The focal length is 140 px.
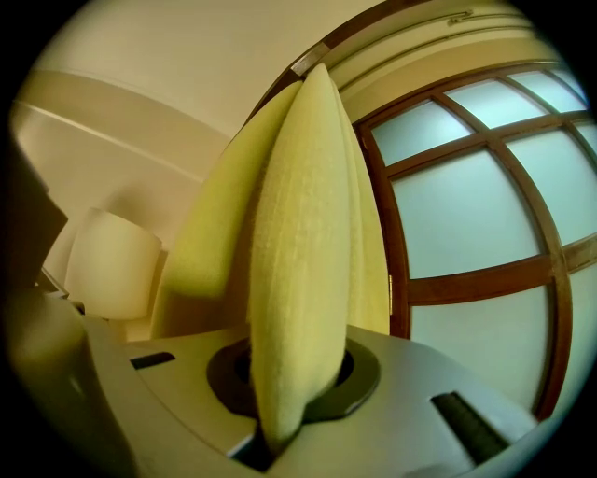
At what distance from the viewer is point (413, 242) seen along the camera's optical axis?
0.706ft

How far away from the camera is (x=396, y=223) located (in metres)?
0.244

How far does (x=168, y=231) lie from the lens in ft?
2.130

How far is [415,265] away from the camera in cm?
19.9

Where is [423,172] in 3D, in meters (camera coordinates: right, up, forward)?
(0.269, 0.152, 0.229)

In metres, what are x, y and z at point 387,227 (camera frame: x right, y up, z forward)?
(0.177, 0.029, 0.254)

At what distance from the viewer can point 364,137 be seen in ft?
1.269

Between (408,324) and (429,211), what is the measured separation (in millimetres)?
206

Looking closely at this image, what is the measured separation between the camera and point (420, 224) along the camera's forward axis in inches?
8.46

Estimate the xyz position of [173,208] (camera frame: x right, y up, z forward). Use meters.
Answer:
(-0.786, 0.207, 0.695)

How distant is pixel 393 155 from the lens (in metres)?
0.297

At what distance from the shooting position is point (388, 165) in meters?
0.295

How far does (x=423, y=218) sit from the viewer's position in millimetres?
212
